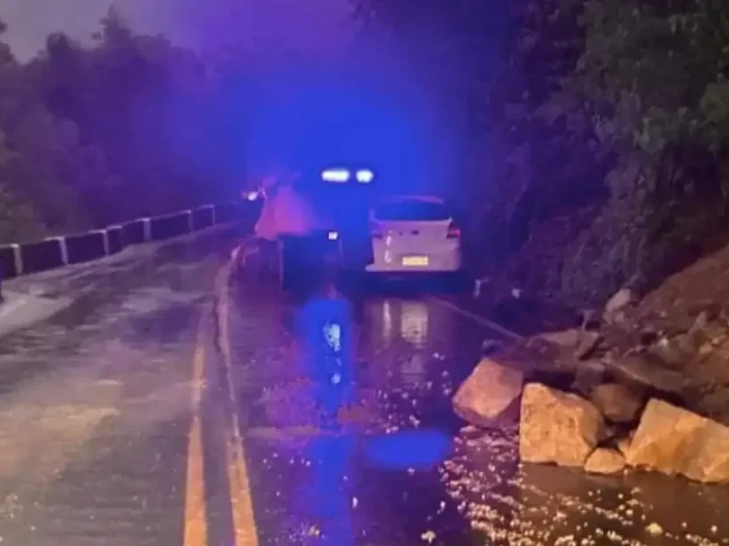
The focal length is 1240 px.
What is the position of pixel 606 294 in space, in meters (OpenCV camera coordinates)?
(3.64, 0.33, 18.63)

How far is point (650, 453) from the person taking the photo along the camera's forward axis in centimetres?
926

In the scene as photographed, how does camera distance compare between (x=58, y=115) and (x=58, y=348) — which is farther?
(x=58, y=115)

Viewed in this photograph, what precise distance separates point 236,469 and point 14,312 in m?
11.5

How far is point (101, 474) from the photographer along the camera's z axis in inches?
362

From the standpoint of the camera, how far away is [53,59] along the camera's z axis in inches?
2498

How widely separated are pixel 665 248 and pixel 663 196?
0.71 meters

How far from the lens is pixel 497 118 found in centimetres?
2616

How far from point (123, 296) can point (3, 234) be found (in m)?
20.2

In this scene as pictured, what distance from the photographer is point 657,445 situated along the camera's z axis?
9.24 metres

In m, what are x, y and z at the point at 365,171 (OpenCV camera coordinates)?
(0.02, -1.89, 22.97)

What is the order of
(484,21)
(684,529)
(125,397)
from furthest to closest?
(484,21), (125,397), (684,529)

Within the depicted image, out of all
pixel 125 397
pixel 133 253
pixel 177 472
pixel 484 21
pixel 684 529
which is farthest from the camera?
pixel 133 253

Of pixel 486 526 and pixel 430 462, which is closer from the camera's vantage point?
pixel 486 526

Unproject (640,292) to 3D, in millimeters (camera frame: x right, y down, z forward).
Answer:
(3701, 268, 16609)

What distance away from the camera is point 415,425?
10803 mm

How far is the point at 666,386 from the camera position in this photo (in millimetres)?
10676

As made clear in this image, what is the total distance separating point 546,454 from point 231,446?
2535 mm

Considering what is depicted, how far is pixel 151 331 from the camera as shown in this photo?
16950mm

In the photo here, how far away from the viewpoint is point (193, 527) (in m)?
7.79

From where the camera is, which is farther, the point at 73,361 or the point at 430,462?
the point at 73,361

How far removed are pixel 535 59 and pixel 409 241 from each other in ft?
15.2

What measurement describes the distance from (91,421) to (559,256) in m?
12.6
